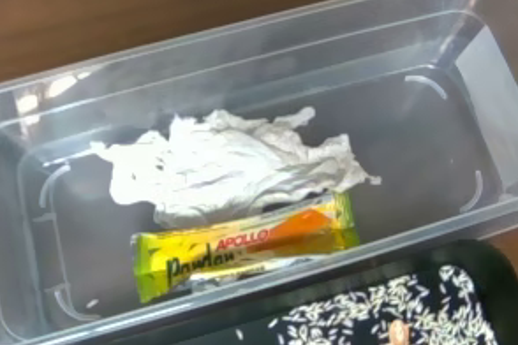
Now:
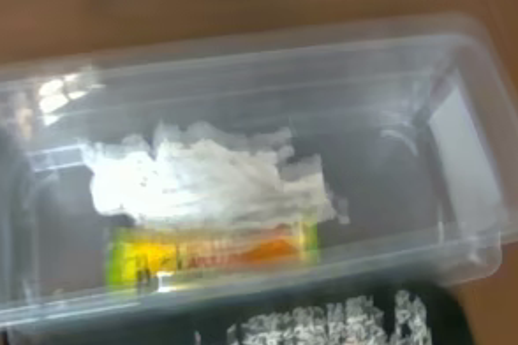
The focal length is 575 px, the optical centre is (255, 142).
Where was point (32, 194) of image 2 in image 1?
[45, 188]
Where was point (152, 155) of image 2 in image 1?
[165, 134]
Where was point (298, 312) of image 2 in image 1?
[336, 281]
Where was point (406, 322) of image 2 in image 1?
[450, 279]
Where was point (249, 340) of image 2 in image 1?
[289, 316]
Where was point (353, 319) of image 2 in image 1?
[394, 281]
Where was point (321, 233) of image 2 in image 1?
[353, 197]
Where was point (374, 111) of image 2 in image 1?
[395, 57]
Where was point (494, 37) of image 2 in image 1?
out of view
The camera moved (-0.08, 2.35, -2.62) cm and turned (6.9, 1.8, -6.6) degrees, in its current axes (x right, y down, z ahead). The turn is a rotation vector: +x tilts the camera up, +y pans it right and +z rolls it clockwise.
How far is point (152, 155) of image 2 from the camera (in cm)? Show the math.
In image 1: (165, 134)
Lens distortion: small
Corrected for the turn = (165, 134) rotated by (-6.9, -1.8, 6.6) degrees = (143, 192)
Shift in y = 192 − 155 = 37 px
Pixels from centre = 192 − 142 = 50 px
Depth = (focal length × move down − pixels from centre × move ahead) / shift = (575 × 2.35 − 50 × (-2.62)) / 37 = (1351.25 − (-131)) / 37 = 1482.25 / 37 = 40.1 cm
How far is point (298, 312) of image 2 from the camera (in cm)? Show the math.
In image 1: (336, 281)
Lens distortion: small
Corrected for the turn = (336, 281) rotated by (-6.9, -1.8, 6.6) degrees = (299, 364)
Shift in y = 364 − 312 = 52 px
Pixels from centre = 364 − 142 = 222 px
Depth = (focal length × move down − pixels from centre × move ahead) / shift = (575 × 2.35 − 222 × (-2.62)) / 52 = (1351.25 − (-581.64)) / 52 = 1932.89 / 52 = 37.2 cm
